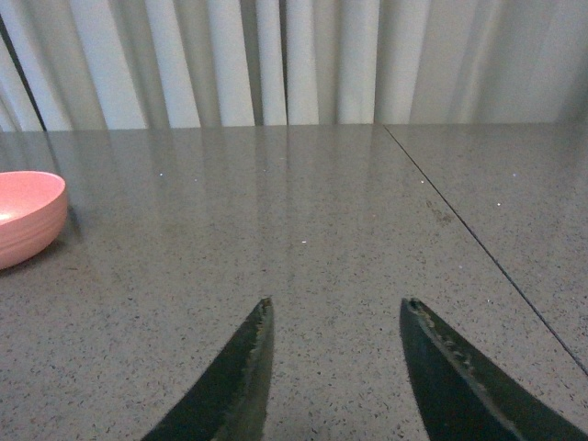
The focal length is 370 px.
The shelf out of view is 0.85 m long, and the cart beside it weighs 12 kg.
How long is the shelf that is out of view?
The shelf is 0.85 m long.
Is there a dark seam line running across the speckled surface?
Yes, a dark seam line runs across the surface on the right side.
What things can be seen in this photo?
A pink bowl, a speckled grey surface, a pale pleated backdrop and two dark gripper fingers.
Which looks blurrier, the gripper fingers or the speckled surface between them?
The gripper fingers look blurrier than the surface.
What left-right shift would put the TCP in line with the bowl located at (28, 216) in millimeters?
left: 226 mm
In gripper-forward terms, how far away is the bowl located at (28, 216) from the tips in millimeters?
~183 mm
